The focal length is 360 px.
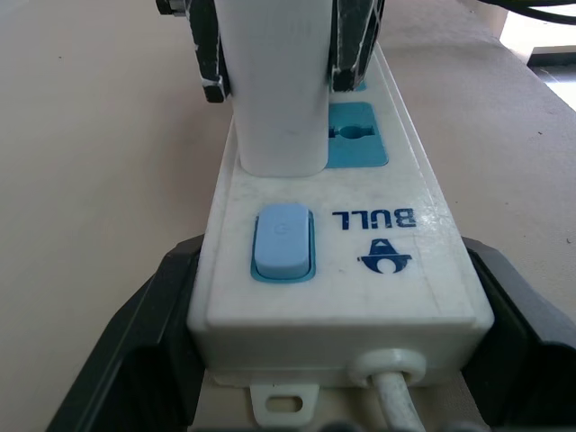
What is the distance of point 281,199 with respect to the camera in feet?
0.279

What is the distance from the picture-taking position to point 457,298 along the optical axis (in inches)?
2.58

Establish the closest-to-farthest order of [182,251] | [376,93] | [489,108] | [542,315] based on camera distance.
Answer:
[542,315] < [182,251] < [376,93] < [489,108]

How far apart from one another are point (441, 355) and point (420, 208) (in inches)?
1.23

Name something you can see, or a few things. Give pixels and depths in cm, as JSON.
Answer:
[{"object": "charger", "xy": [280, 100], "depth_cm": 7.3}, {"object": "strip", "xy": [360, 269], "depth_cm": 7.1}]

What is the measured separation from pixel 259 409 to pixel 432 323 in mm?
44

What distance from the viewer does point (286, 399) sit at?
0.083m

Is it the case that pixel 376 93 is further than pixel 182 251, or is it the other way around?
pixel 376 93

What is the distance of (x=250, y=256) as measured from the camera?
75 mm

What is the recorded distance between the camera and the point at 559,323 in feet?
0.197

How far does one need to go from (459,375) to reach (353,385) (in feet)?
0.080

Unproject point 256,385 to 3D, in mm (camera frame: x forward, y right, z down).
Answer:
(81, -7, 39)

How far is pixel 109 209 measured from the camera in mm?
122

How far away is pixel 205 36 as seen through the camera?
0.072m

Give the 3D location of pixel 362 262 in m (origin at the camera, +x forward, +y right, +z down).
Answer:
(0.072, 0.015, 0.009)

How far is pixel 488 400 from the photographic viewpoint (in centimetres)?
6.8

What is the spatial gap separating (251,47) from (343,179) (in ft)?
0.124
